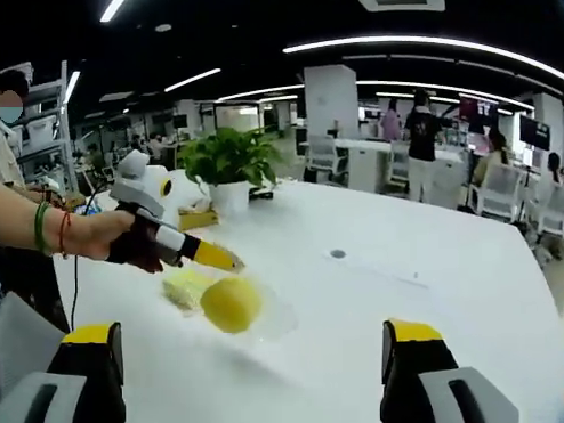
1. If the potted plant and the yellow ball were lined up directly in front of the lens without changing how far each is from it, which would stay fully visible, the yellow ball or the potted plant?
the yellow ball
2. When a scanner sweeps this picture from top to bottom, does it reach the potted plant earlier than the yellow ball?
yes
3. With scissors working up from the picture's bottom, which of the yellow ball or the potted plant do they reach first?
the yellow ball
